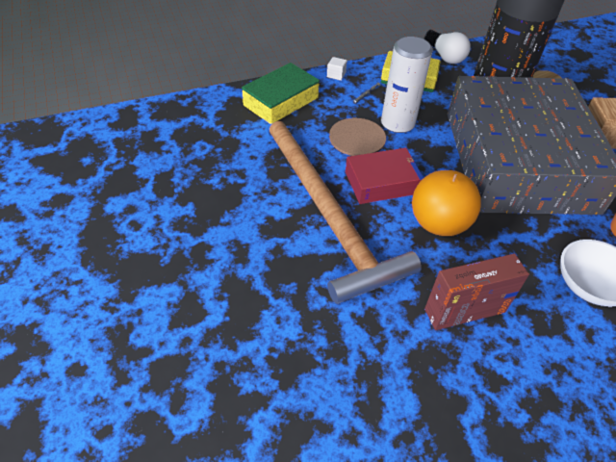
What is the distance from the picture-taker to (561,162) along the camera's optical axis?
0.652 metres

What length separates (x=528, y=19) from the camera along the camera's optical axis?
28.10 inches

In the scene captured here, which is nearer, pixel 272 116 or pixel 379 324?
pixel 379 324

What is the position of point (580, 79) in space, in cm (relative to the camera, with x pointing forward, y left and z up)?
(90.4, -48.0, 26.7)

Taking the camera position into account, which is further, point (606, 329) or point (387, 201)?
point (387, 201)

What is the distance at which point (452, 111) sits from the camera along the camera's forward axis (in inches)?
31.35

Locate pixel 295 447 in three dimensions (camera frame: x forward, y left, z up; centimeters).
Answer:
(48.6, 1.2, -20.4)

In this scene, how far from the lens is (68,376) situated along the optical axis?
0.523m

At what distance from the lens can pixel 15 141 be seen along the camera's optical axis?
0.752 meters

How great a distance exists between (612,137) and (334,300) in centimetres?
50.9

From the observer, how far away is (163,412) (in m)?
0.503

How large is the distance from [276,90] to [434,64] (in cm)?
27.8

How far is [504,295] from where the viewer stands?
55.2cm

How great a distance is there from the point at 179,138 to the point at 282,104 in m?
0.163

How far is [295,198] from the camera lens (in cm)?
69.5

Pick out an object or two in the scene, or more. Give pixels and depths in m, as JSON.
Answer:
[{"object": "bulb", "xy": [449, 45], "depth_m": 0.887}, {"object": "bowl", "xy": [591, 270], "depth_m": 0.627}]

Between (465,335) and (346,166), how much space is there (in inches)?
11.21
